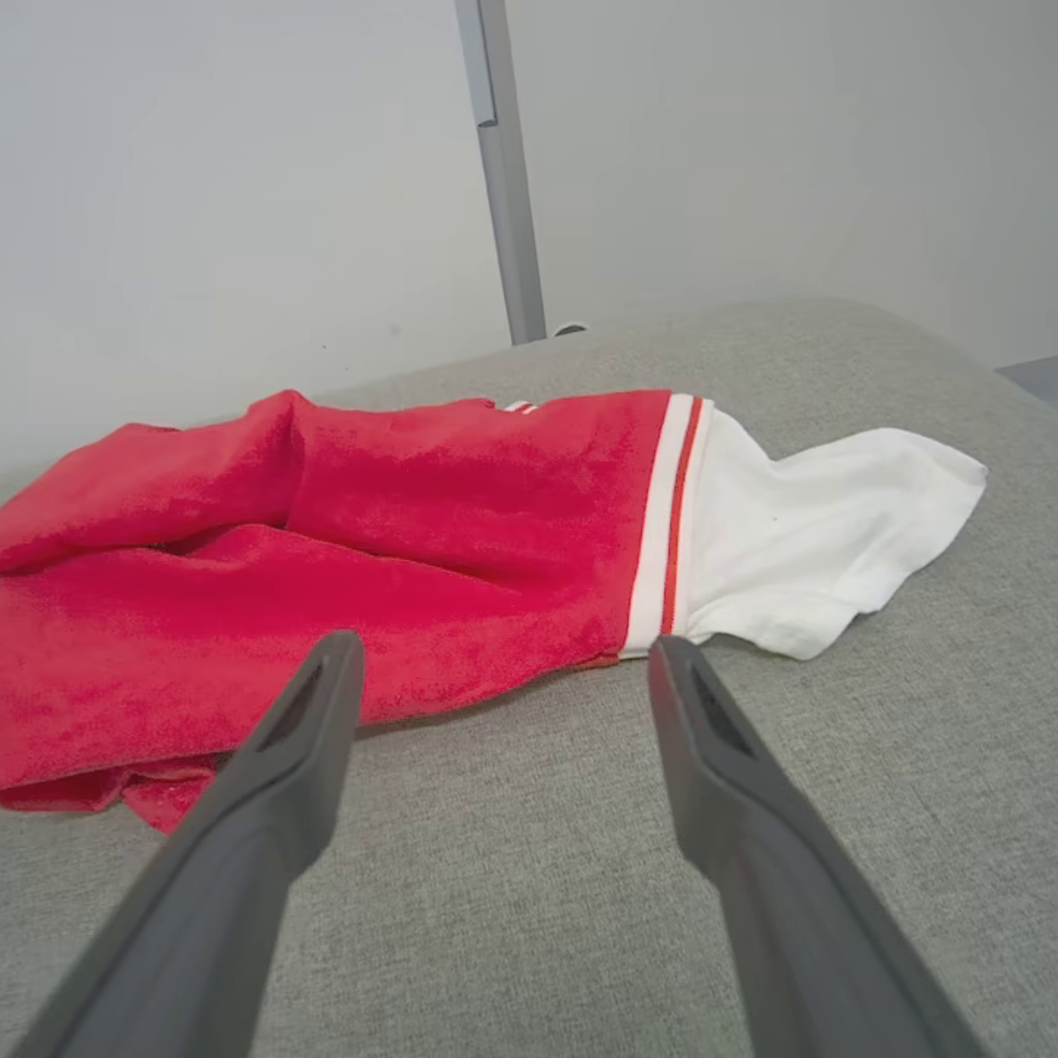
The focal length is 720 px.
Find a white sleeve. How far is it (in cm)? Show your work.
Location: (822, 523)
Endpoints: (688, 524), (938, 555)
Apparent size = sqrt((938 - 688)^2 + (555 - 524)^2) = 252 px
True size: about 8.6 cm
Distance = focal length * true size / apparent size = 720 * 8.6 / 252 = 24.6 cm
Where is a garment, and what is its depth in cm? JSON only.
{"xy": [520, 534], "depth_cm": 25.8}
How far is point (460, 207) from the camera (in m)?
0.60
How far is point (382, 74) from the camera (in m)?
0.54
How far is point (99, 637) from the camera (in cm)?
22.1
